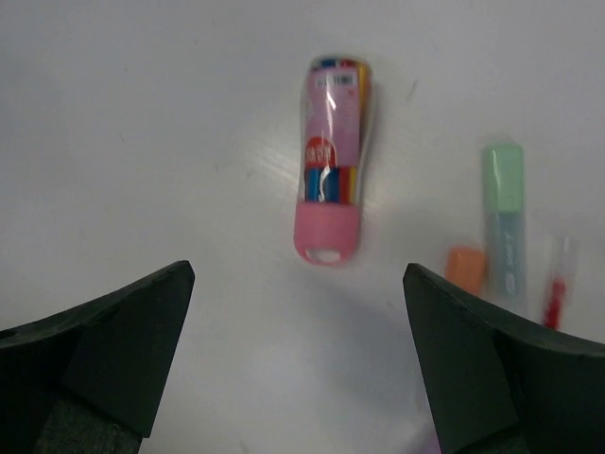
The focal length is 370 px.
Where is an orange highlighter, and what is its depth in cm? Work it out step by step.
Location: (465, 269)
Edge pixels: (447, 266), (484, 273)
Apparent size = √((484 - 447)² + (273 - 266)²) = 38 px
True size ≈ 2.3 cm
Distance = focal length × true size / apparent size = 370 × 2.3 / 38 = 22.4 cm
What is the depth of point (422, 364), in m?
0.13
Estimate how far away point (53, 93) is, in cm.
32.2
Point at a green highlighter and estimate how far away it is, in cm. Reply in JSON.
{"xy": [503, 160], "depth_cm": 24.6}
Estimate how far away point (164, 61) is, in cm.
30.1
